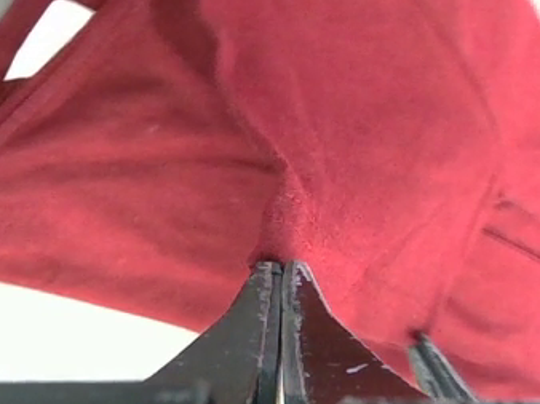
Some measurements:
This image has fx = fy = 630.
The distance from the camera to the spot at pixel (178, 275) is 29.7 cm.
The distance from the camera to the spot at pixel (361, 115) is 30.2 cm.
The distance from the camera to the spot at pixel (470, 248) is 39.1 cm.
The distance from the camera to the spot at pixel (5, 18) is 21.8 cm.
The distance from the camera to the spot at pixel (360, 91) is 29.7 cm.
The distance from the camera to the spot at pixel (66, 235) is 25.8 cm.
